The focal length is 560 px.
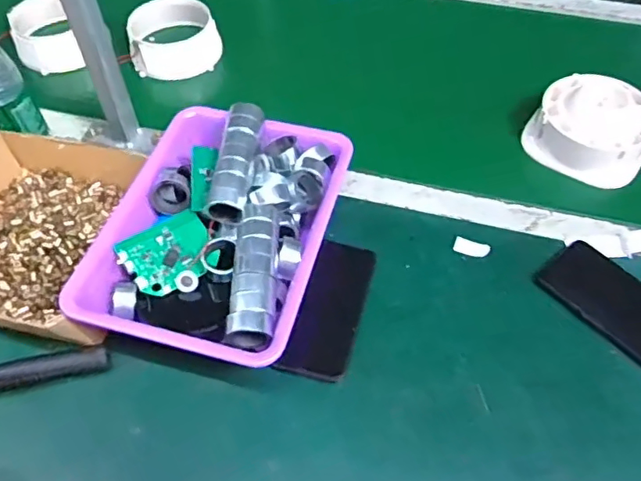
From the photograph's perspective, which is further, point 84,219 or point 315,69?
point 315,69

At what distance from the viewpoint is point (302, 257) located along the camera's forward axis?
51.7cm

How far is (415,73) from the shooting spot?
3.278 ft

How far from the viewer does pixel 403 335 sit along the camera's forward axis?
0.528 metres

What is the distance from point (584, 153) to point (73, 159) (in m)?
0.583

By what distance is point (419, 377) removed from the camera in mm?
506

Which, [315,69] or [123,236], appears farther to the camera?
[315,69]

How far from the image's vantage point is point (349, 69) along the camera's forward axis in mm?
1009

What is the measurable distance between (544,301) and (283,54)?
0.670m

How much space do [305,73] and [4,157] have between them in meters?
0.543

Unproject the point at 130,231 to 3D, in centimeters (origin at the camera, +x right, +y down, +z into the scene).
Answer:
(-18.3, -0.9, 54.4)

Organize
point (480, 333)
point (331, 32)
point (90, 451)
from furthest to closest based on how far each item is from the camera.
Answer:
point (331, 32) → point (480, 333) → point (90, 451)

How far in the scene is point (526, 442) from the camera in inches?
18.49

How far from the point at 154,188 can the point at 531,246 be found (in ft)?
1.288

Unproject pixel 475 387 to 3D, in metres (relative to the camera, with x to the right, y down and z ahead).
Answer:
(0.138, 0.131, 0.496)

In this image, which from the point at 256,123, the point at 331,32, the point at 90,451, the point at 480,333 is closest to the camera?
the point at 90,451

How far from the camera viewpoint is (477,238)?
59.8 cm

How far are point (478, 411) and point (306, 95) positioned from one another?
2.343 feet

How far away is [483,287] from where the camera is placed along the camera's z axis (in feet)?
1.817

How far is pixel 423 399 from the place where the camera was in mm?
496

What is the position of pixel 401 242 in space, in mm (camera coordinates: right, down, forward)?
(86, 2, 594)

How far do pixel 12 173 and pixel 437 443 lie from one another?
0.539 meters

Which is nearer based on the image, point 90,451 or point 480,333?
point 90,451
